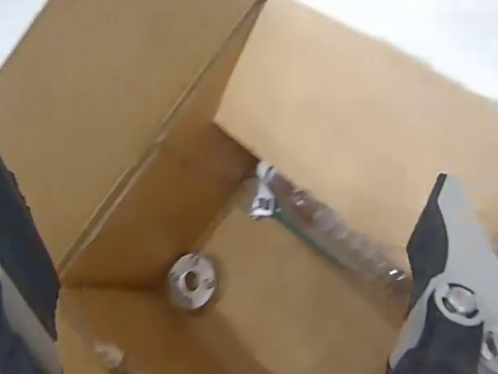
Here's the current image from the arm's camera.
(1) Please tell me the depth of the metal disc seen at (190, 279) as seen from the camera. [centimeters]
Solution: The depth of the metal disc seen at (190, 279) is 46.8 centimeters.
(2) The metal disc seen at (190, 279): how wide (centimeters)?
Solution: A grasp on the metal disc seen at (190, 279) requires a jaw opening of about 5.6 centimeters.
